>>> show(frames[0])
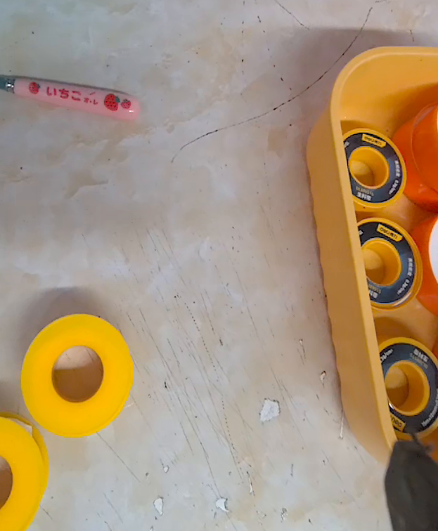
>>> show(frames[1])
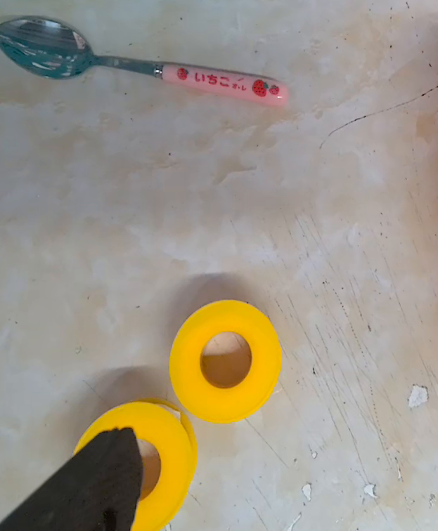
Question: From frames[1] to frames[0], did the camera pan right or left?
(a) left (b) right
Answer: b

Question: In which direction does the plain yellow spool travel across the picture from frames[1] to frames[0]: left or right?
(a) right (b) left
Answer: b

